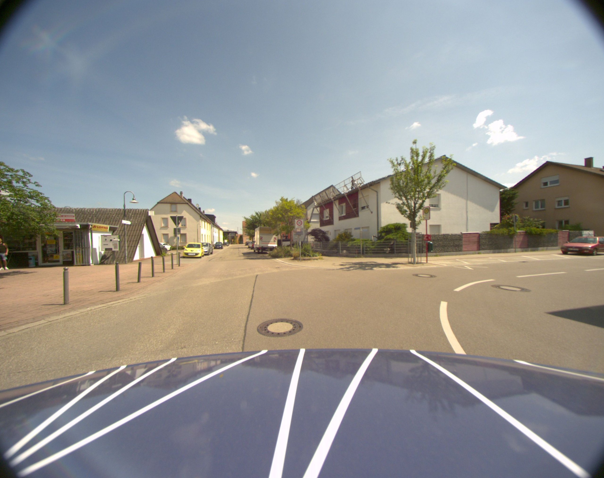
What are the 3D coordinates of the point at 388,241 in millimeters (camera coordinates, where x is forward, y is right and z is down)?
(16303, 6563, 196)

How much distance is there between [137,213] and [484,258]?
2663 centimetres

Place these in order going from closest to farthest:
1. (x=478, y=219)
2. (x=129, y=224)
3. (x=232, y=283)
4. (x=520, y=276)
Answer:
1. (x=232, y=283)
2. (x=520, y=276)
3. (x=129, y=224)
4. (x=478, y=219)

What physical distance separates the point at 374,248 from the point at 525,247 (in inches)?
568

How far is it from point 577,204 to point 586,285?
93.9 ft

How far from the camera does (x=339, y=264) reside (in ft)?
43.3

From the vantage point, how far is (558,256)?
637 inches

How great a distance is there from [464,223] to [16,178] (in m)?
30.2

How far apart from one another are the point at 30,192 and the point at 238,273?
32.2 feet

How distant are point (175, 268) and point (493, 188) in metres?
29.2

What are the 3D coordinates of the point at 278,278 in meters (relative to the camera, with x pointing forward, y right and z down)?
(8.82, -0.98, 1.65)

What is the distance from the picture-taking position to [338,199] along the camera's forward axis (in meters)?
24.7

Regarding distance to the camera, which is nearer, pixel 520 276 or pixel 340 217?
pixel 520 276

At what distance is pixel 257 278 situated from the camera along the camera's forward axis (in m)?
8.85

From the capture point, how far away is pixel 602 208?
22933mm

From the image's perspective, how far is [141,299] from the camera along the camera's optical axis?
608 centimetres

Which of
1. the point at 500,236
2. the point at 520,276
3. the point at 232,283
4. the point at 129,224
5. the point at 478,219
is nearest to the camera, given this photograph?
the point at 232,283

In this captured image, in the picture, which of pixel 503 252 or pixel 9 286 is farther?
pixel 503 252

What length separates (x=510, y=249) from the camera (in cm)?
1831

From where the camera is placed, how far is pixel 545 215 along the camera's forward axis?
27.3m

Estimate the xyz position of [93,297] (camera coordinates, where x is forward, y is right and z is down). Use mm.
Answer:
(6498, -6329, 1762)

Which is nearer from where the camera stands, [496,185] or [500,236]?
[500,236]

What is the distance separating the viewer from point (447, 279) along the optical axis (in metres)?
8.31
